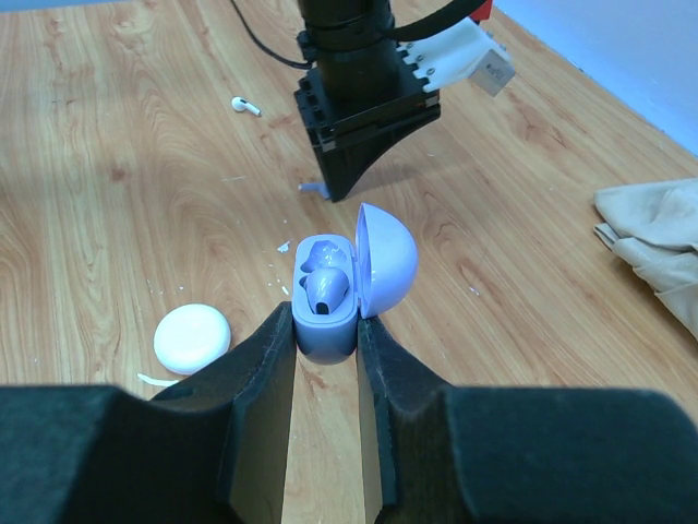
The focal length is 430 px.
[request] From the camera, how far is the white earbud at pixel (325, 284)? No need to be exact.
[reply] ~13 cm.
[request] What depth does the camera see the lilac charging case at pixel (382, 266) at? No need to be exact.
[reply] ~12 cm.
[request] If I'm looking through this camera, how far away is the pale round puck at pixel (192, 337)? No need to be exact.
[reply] ~28 cm.
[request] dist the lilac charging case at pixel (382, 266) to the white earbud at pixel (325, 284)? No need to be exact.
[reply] ~2 cm.
